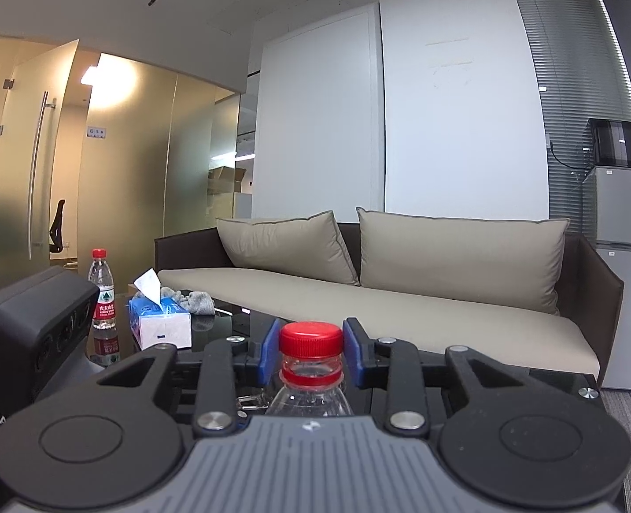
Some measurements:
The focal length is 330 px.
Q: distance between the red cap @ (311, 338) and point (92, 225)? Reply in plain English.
Straight-line distance, the red cap @ (311, 338) to point (92, 225): 306.3 cm.
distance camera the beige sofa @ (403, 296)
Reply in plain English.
The distance between the lens and the beige sofa @ (403, 296) is 124.6 cm.
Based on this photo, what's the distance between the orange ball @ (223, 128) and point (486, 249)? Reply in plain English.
I can't see the orange ball here.
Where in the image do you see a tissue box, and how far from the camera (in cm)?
(160, 323), 59.1 cm
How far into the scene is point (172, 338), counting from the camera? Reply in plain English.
The camera sees point (172, 338) at a depth of 60.8 cm.
